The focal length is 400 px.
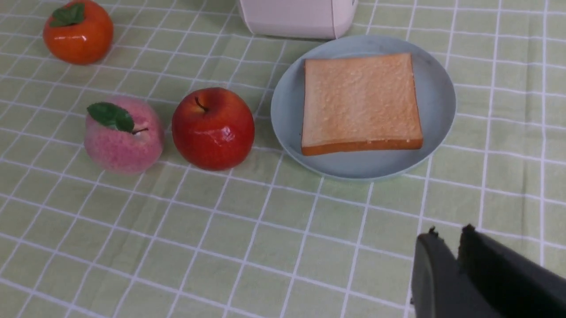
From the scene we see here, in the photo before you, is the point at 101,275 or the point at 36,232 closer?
the point at 101,275

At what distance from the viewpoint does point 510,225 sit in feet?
1.117

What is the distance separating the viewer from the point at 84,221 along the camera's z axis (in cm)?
42.0

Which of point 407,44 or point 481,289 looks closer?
point 481,289

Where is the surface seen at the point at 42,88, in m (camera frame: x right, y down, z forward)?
(-0.335, -0.105, 0.542)

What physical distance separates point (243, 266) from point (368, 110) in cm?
19.3

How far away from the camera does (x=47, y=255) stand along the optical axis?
1.333 ft

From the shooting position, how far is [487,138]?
38.6 cm

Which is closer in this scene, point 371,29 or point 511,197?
point 511,197

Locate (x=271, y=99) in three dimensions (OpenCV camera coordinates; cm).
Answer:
(-2.3, -7.7, 46.0)

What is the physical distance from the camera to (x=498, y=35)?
1.475 feet

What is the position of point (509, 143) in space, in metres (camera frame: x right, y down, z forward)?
(0.205, -0.022, 0.380)

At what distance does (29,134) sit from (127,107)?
196 mm

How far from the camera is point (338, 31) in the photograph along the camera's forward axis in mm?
452

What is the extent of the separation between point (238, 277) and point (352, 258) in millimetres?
103

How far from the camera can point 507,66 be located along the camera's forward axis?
1.395ft

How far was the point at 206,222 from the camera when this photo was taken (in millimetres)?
393

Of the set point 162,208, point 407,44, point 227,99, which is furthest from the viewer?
point 407,44

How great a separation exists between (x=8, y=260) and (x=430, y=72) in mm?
478

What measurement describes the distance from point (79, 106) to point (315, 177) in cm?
32.5

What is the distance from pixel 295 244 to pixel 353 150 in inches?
4.33

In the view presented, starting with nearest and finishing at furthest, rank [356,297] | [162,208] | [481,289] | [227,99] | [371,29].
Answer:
[481,289] → [356,297] → [227,99] → [162,208] → [371,29]

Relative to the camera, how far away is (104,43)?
53.3cm
